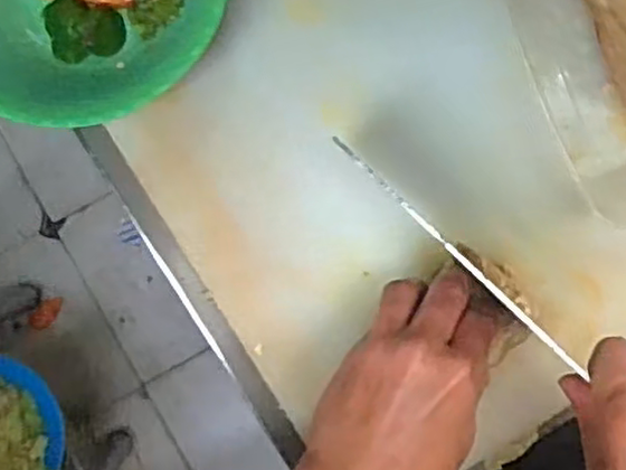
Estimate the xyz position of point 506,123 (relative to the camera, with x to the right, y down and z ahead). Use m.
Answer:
(0.120, -0.069, 0.460)

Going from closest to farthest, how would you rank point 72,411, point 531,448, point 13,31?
1. point 13,31
2. point 531,448
3. point 72,411

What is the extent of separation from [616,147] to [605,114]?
2.1cm

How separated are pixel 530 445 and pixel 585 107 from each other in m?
0.216

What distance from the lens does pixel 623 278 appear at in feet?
1.528

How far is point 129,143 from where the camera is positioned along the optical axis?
457mm

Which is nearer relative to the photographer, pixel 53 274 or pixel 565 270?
pixel 565 270

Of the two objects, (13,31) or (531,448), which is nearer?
(13,31)

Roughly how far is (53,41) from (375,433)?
0.938ft

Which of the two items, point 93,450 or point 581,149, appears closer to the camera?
point 581,149

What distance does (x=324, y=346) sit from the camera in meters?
0.477

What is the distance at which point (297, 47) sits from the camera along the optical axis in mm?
453

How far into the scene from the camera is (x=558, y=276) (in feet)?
1.494

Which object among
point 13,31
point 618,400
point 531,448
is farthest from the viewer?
point 531,448

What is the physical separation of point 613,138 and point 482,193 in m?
0.087

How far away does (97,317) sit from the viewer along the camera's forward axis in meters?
1.262

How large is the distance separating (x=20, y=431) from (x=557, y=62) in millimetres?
800

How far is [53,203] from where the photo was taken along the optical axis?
1.226 meters

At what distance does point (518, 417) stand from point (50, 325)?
0.918m

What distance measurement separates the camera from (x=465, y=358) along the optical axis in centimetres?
36.2

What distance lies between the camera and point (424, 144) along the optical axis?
463mm

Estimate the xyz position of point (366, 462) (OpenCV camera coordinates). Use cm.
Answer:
(2.5, 10.4, 35.7)

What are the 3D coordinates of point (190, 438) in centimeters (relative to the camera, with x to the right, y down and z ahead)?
(-19.8, 32.9, 128.3)
